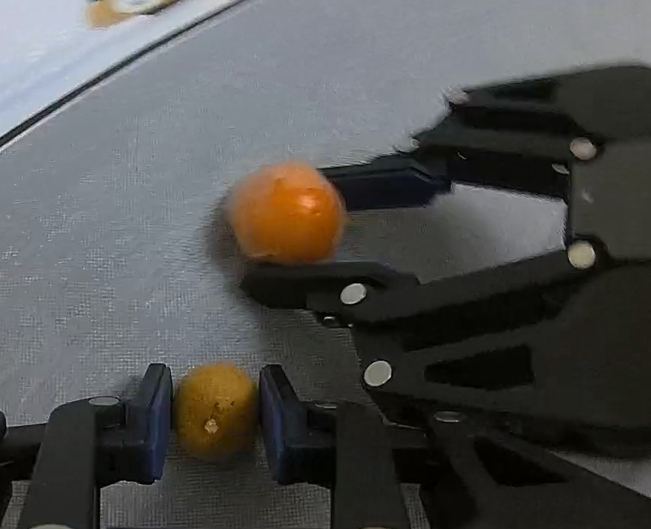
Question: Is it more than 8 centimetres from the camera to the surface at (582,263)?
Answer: yes

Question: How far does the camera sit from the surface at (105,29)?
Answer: around 24.2 centimetres

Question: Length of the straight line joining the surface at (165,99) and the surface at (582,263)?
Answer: around 17.7 centimetres

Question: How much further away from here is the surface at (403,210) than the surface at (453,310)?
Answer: around 7.9 centimetres

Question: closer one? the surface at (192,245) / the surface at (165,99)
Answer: the surface at (192,245)

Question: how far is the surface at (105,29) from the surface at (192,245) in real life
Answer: around 13.7 centimetres

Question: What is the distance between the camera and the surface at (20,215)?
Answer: around 18.0 centimetres

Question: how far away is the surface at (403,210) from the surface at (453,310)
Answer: around 8.5 centimetres

